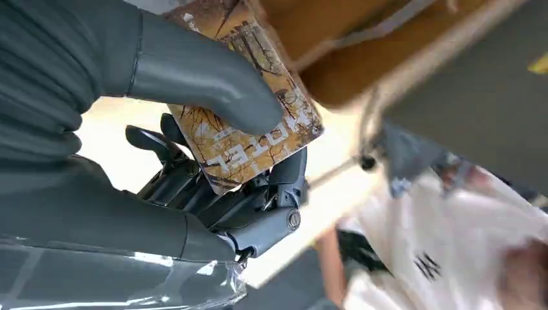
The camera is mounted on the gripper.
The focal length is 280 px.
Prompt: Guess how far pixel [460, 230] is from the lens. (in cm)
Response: 73.1 cm.

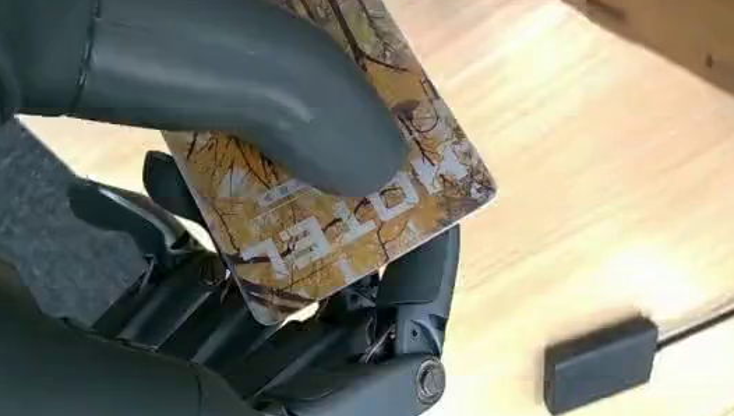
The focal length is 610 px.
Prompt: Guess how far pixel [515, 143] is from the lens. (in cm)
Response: 26.7 cm.

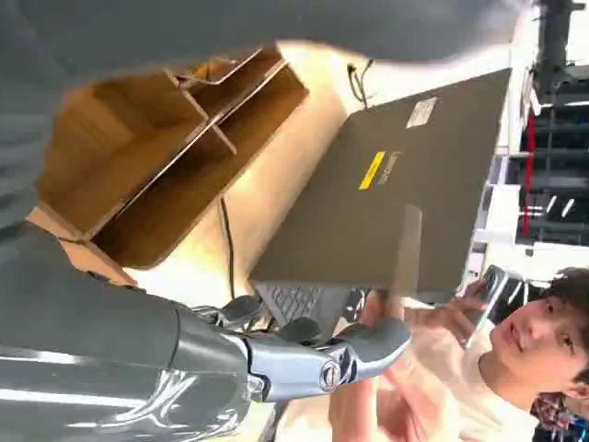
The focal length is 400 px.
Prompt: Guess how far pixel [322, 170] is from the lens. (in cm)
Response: 58.6 cm.

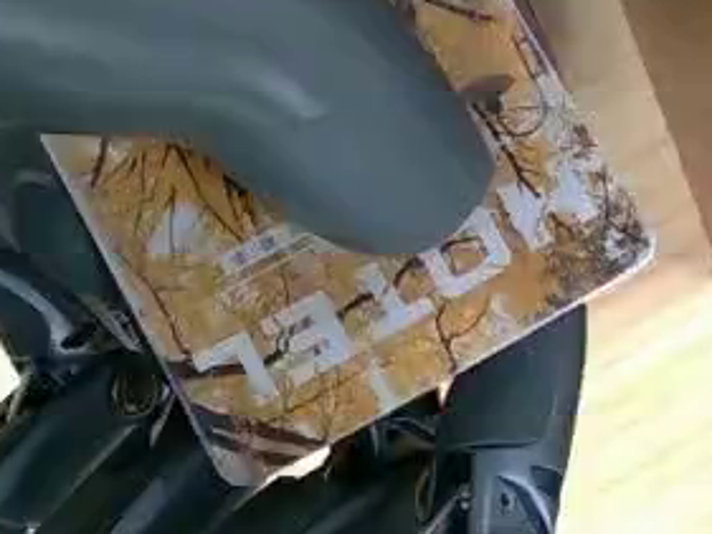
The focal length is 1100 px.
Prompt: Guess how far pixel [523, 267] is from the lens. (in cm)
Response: 12.2 cm.

